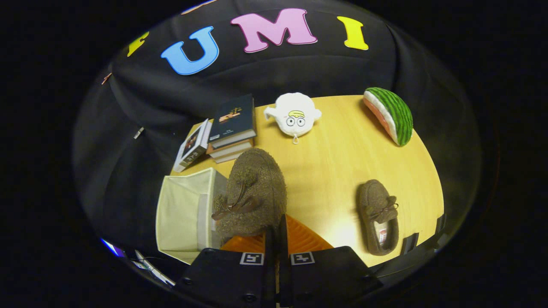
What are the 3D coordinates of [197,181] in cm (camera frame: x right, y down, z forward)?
(-21.2, 6.7, 32.3)

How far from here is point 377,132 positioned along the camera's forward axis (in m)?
0.426

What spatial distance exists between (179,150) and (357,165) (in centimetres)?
79.5

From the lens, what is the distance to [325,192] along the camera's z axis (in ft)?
1.186

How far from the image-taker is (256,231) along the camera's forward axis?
0.103 m

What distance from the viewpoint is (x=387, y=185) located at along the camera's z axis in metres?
0.313

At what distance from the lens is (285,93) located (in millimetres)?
674

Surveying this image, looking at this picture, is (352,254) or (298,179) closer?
(352,254)

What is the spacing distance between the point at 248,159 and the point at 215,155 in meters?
0.356

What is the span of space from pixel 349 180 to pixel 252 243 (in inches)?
13.81

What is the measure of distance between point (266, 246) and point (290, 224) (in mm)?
40

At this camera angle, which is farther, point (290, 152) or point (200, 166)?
point (200, 166)

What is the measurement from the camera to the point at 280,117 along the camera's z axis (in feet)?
1.512

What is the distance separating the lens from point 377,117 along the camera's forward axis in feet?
1.370

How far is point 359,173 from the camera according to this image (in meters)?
0.362

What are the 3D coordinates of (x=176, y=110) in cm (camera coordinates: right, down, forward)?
(-66.2, -36.8, 67.7)

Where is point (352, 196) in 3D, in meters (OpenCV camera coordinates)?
(0.201, 0.114, 0.330)

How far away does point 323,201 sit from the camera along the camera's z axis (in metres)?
0.348

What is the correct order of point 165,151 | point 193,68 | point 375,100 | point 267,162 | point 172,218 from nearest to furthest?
point 267,162 < point 172,218 < point 375,100 < point 193,68 < point 165,151

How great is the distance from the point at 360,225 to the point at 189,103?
101.8 cm

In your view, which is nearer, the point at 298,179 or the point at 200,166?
the point at 298,179

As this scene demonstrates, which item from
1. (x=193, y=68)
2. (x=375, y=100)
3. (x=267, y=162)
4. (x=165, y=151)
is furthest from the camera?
(x=165, y=151)

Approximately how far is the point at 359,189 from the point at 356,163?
9.6 centimetres
